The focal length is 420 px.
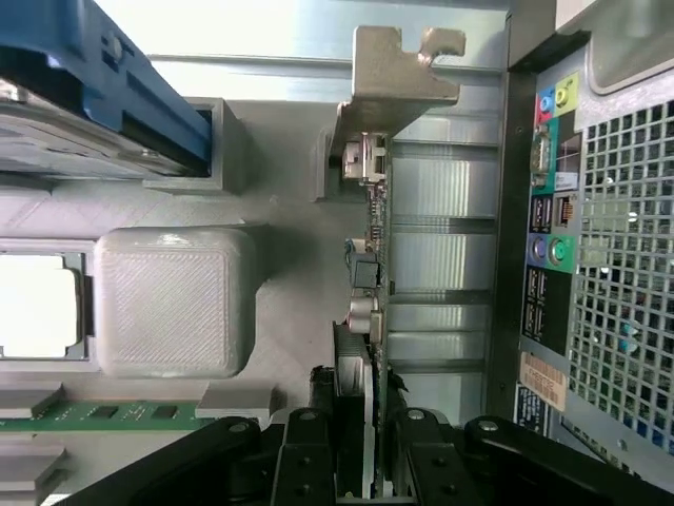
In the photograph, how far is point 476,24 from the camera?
0.22 meters

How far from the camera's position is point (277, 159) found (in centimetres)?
21.3

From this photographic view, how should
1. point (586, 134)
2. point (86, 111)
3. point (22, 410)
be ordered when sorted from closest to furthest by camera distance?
point (86, 111) → point (586, 134) → point (22, 410)

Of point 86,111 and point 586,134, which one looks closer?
point 86,111

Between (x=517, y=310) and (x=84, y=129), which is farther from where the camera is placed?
(x=517, y=310)

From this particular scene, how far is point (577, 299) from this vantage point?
0.569ft

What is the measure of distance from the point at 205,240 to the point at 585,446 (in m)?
0.19

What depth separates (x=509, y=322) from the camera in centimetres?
21.6

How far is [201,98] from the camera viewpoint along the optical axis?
0.17m

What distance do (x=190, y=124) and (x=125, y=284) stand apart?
0.297 feet

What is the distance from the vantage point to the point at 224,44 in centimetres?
21.1

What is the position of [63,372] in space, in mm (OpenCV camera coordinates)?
(-141, 60, 213)

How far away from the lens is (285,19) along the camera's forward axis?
211mm

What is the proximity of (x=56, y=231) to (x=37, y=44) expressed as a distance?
0.17 meters

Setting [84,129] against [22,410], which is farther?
[22,410]

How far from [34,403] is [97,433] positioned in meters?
0.04

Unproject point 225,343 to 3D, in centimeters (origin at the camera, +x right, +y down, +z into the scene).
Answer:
(-2.1, 1.6, 7.8)

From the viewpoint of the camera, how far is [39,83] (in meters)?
0.07

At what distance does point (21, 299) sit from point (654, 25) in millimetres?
293

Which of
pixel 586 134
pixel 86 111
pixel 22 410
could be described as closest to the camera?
pixel 86 111

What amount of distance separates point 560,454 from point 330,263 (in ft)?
0.48

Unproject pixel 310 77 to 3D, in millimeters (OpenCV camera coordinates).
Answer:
(-14, -94, 215)

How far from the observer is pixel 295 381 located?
0.736ft
